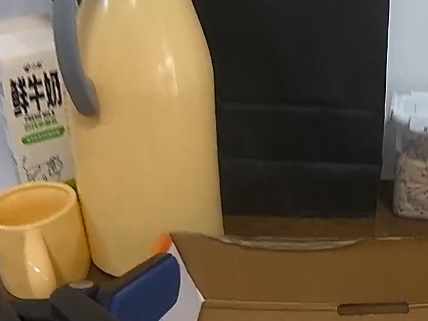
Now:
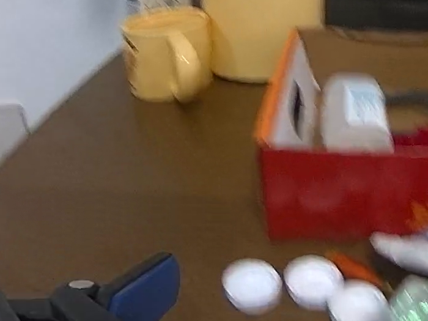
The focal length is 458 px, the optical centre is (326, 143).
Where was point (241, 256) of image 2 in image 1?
out of view
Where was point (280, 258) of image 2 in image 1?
out of view
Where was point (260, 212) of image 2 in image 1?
out of view
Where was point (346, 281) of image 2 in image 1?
out of view
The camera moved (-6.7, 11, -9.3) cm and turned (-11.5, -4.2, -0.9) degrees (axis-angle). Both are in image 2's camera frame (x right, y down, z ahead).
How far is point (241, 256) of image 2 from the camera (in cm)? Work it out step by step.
In image 1: out of view, so can't triangulate
Depth by eye: about 27.0 cm
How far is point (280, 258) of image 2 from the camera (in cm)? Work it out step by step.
In image 1: out of view, so can't triangulate
Depth by eye: about 26.8 cm
